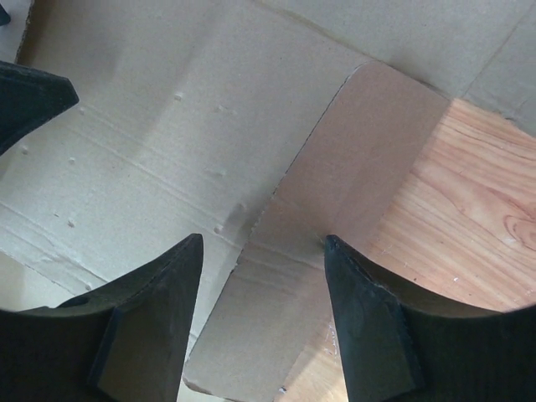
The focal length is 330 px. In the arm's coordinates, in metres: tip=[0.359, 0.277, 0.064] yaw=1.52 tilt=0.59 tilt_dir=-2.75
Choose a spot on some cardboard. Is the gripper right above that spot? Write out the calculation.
Cardboard: at (341, 182)
Where the gripper would land: (257, 233)
Error right in the image ≈ 0.037 m
Error up in the image ≈ 0.024 m
Image right, in the arm's axes = (cos(yaw), sin(yaw)) = (cos(1.52), sin(1.52)) = (0.051, 0.999)
Image up, in the arm's axes = (-sin(yaw), cos(yaw)) = (-0.999, 0.051)
Move = error right · image right + error up · image up = 0.037 · (0.051, 0.999) + 0.024 · (-0.999, 0.051) = (-0.022, 0.038) m
New position = tip + move = (0.359, 0.277) + (-0.022, 0.038) = (0.337, 0.315) m
Distance to move = √((-0.022)² + 0.038²) = 0.044 m
Lined up (within 0.02 m)? 0.044 ≥ 0.02, so no
